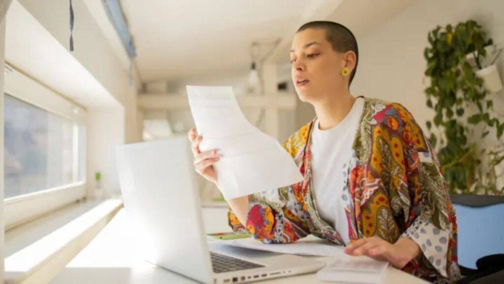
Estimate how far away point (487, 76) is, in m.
2.63
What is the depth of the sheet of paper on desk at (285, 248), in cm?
117.4
